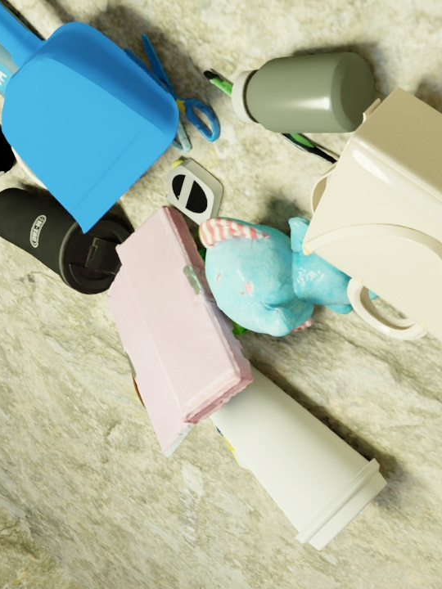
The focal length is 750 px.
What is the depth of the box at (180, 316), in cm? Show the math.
Edges: (127, 238), (208, 417)
Real span across the view: about 21.7 cm
Apparent span = sqrt((208 - 127)^2 + (417 - 238)^2) = 196 px
Depth = focal length * real span / apparent span = 750 * 21.7 / 196 = 83.0 cm
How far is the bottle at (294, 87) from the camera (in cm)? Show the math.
Edges: (231, 94), (376, 94)
Real span across the view: about 11.5 cm
Apparent span = 376 - 231 = 145 px
Depth = focal length * real span / apparent span = 750 * 11.5 / 145 = 59.5 cm
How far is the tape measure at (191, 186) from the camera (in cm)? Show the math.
Edges: (167, 173), (218, 212)
Real span across the view: about 6.8 cm
Apparent span = sqrt((218 - 167)^2 + (212 - 173)^2) = 64 px
Depth = focal length * real span / apparent span = 750 * 6.8 / 64 = 79.7 cm
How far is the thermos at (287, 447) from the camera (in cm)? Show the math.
Edges: (233, 396), (354, 517)
Real span across the view: about 20.6 cm
Apparent span = sqrt((354 - 233)^2 + (517 - 396)^2) = 171 px
Depth = focal length * real span / apparent span = 750 * 20.6 / 171 = 90.4 cm
